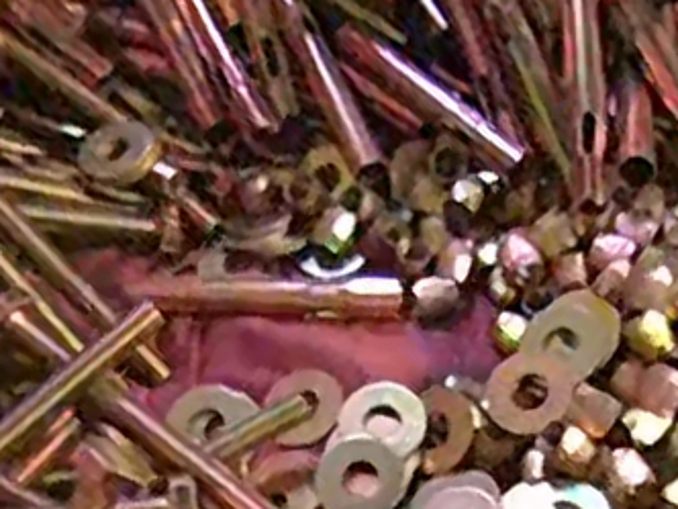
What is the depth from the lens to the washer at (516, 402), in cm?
33.1
